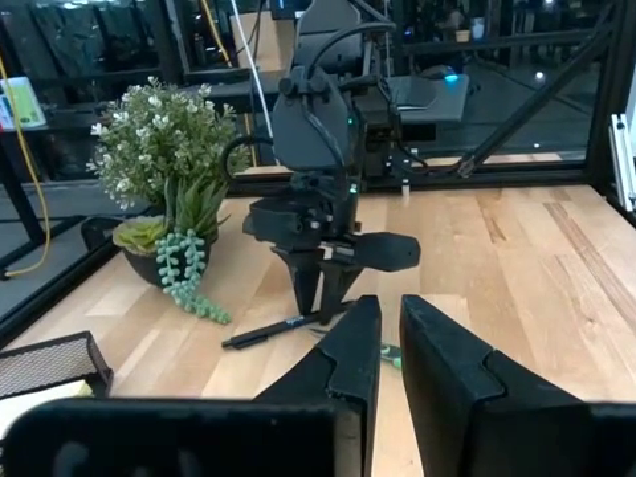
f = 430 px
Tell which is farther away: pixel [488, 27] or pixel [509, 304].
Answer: Pixel [488, 27] is further.
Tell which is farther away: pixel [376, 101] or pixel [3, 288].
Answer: Pixel [3, 288] is further.
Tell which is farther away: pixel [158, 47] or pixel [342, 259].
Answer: Pixel [158, 47] is further.
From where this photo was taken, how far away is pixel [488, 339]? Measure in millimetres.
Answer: I'd say 379 millimetres.
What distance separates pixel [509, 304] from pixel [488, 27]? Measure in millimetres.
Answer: 3375 millimetres or so.
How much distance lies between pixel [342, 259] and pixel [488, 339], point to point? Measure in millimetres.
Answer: Close to 152 millimetres.
